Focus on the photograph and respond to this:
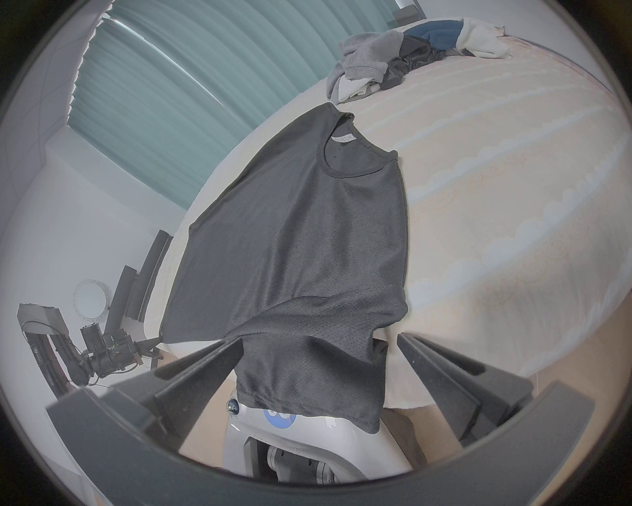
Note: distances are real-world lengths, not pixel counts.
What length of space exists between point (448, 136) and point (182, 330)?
49.2 cm

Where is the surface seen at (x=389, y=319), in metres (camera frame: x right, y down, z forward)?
(0.046, 0.041, 0.097)

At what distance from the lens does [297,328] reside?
0.377ft

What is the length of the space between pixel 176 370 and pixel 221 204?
47.3 cm

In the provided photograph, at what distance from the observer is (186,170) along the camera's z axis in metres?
1.64

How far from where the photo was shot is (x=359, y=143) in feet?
0.66

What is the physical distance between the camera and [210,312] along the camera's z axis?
21.7 cm

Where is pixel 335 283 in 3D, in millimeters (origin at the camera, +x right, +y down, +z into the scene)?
(16, 24, 129)

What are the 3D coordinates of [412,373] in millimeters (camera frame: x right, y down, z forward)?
(57, 70, 79)

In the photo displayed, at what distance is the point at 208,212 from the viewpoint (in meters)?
0.48

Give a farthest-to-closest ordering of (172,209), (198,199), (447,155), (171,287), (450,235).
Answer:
(172,209), (198,199), (171,287), (447,155), (450,235)

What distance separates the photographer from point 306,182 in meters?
0.22

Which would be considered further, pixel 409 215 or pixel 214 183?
pixel 214 183

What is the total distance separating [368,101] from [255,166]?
29.4 cm

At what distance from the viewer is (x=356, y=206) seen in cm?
15.5

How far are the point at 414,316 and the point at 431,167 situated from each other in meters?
0.13

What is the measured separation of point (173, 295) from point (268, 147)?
0.46m

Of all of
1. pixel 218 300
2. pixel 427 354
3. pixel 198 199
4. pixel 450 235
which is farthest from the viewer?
pixel 198 199

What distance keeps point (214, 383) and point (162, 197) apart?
290.0 centimetres

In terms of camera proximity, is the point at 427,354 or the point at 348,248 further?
the point at 348,248

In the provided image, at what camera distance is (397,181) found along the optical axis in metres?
0.14

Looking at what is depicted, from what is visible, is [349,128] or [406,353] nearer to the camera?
[406,353]

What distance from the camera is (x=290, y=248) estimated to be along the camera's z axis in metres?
0.18
